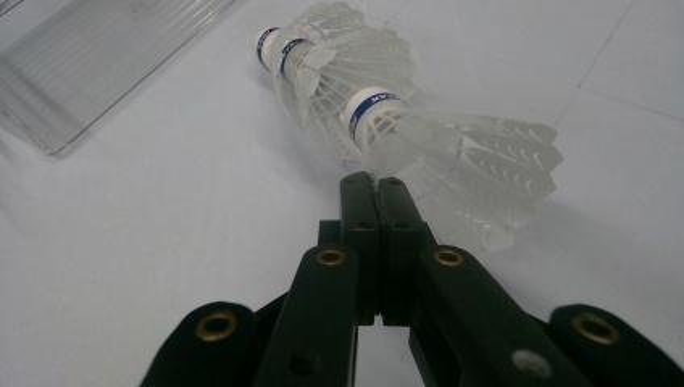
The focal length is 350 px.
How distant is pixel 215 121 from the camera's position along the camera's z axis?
0.216 metres

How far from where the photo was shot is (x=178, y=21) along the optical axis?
27.0 cm

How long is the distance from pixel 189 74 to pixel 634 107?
0.262 metres

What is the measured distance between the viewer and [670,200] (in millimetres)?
149

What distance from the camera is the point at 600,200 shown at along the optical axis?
15.3 cm

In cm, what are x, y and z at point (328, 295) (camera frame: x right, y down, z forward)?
(-0.2, 1.8, 6.2)

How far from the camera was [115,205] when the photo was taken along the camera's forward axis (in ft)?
0.652

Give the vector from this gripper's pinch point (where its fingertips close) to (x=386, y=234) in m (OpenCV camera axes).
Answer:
(0.001, 0.003, -0.033)

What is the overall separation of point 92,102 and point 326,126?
0.616 ft

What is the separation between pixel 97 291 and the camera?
0.175m

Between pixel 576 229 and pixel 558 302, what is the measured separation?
0.033 m

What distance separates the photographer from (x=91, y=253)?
186 mm

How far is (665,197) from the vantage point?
0.150 meters

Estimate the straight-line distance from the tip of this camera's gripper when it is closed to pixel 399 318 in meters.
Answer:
0.039

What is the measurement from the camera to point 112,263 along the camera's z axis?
18.1cm

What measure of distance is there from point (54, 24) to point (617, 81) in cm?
41.9

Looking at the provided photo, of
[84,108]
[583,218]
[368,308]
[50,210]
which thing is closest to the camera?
[368,308]

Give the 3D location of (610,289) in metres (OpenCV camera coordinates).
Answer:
(0.106, 0.038, 0.137)

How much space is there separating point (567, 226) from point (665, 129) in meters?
0.072

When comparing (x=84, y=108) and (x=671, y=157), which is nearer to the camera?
(x=671, y=157)

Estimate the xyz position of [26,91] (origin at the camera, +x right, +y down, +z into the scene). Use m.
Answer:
(-0.237, -0.077, 0.262)

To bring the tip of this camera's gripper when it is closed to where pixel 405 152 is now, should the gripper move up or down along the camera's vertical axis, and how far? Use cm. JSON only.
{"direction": "up", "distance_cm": 2.1}

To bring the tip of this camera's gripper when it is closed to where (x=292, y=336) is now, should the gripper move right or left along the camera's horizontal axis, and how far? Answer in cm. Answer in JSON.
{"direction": "left", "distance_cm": 1.6}

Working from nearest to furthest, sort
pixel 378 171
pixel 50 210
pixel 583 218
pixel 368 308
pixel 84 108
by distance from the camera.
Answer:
pixel 368 308 → pixel 378 171 → pixel 583 218 → pixel 50 210 → pixel 84 108

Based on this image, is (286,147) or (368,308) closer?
(368,308)

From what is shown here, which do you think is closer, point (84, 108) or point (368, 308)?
point (368, 308)

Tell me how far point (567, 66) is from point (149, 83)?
0.864ft
